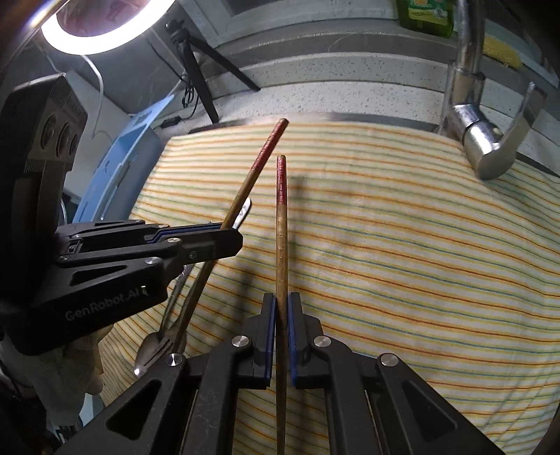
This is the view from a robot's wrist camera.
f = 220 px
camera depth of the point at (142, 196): 24.6 centimetres
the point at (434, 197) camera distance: 12.2 centimetres
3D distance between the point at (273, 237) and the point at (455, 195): 14.1 centimetres
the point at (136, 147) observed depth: 23.0 centimetres
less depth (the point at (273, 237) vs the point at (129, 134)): the point at (273, 237)
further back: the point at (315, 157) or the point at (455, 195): the point at (315, 157)
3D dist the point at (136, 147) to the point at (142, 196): 7.2 centimetres
